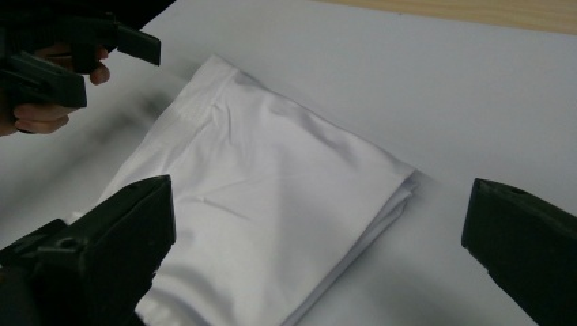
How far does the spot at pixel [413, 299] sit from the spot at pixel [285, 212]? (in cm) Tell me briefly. Best guess: 8.6 cm.
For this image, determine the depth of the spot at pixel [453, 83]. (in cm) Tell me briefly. Roughly 20.5 cm.
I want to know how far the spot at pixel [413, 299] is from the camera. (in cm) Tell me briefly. Close to 13.9 cm.
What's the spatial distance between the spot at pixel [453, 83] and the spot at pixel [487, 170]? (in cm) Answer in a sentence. I get 7.4 cm.
